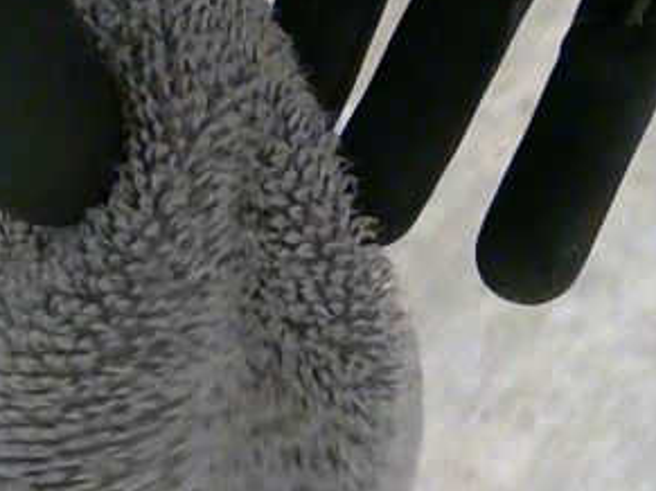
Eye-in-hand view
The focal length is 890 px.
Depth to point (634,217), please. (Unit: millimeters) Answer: 572 mm
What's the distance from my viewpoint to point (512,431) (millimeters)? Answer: 593 mm
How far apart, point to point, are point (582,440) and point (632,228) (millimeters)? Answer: 138 mm
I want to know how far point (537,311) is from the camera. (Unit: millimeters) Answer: 591 mm
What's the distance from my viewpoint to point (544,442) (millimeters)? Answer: 585 mm
